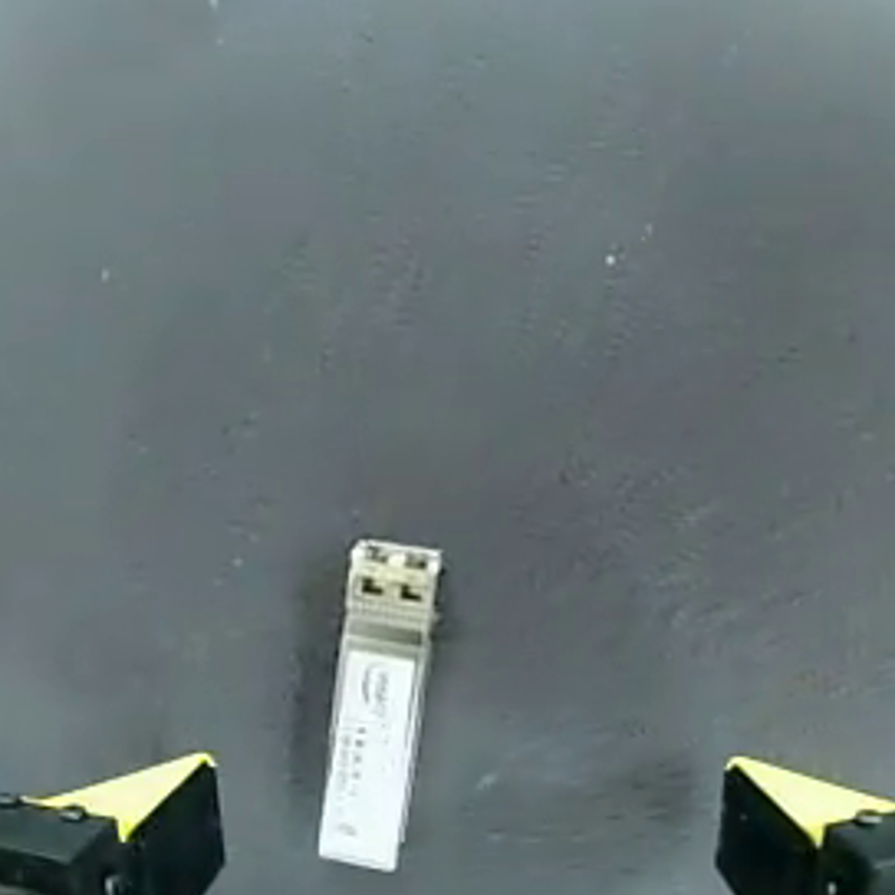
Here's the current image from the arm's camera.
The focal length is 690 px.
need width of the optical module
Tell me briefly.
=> Probably around 1.4 cm.
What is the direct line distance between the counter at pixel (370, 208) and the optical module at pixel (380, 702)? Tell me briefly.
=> Around 8.9 cm.
